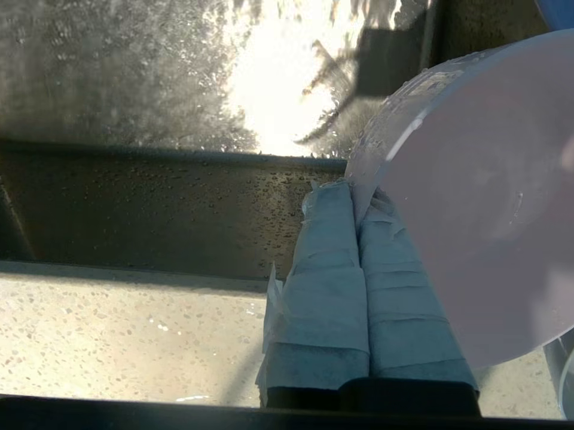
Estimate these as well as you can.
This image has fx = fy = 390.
Who is nearer to the camera, the surface at (277, 111) or the surface at (142, 357)?
[A] the surface at (142, 357) [B] the surface at (277, 111)
Answer: A
Is the surface at (174, 80) in front of the surface at (94, 205), as seen from the camera?
[A] Yes [B] No
Answer: B
At what distance from the camera does the surface at (314, 129) appear?
[A] 7.9 inches [B] 4.1 inches [C] 15.5 inches [D] 30.2 inches
Answer: C
Camera-to-surface at (204, 82) range?
[A] 15.5 inches [B] 7.6 inches [C] 3.7 inches [D] 31.5 inches
Answer: A
I want to know how far the surface at (192, 236) is from the camera.
[A] 16.2 inches [B] 11.2 inches
Answer: B
how far is the surface at (314, 129) from the surface at (277, 111) in real life
[A] 1.1 inches [B] 1.6 inches
Answer: B
